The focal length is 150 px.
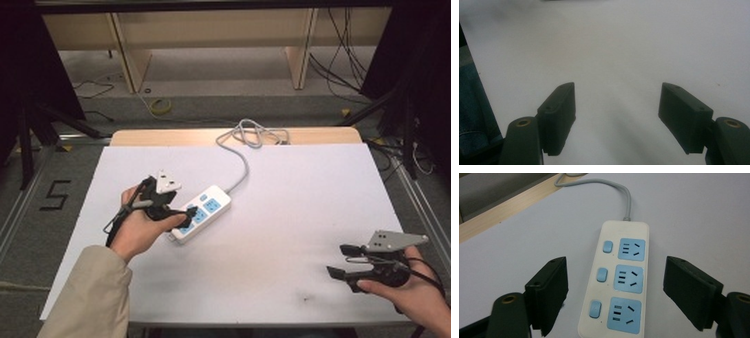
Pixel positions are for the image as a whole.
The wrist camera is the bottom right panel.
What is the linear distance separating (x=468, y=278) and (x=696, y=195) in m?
0.43

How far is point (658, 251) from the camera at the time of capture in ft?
0.76

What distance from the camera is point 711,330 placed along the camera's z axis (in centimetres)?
17.1

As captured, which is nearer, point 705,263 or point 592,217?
point 705,263

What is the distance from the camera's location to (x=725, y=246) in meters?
0.22

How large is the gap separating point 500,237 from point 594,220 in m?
0.19

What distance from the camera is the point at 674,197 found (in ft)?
0.95

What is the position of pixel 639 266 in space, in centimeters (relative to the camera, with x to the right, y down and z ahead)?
(4.5, 1.3, 18.9)

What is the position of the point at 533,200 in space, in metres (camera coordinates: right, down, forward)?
(-0.176, -0.137, 0.367)

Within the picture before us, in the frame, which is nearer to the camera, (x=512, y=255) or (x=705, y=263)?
(x=705, y=263)

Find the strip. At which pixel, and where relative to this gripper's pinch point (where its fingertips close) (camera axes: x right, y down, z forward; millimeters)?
(620, 286), offset (10, 30, 65)

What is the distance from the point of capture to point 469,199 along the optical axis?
1.51 m

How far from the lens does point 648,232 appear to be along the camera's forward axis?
214 mm

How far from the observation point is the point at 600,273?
0.621 ft

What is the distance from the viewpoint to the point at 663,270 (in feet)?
0.70

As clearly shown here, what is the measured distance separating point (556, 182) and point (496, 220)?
169mm

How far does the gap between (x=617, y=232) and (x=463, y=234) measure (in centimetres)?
35.7

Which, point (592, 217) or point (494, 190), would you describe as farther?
point (494, 190)
